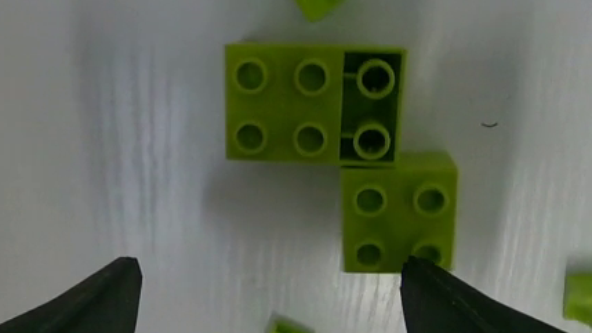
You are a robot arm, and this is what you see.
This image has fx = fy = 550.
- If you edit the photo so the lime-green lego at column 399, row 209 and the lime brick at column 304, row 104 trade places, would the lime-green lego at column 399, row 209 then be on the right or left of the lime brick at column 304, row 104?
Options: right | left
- left
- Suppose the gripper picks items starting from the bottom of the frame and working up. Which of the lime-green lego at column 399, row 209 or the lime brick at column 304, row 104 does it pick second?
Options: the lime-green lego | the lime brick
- the lime brick
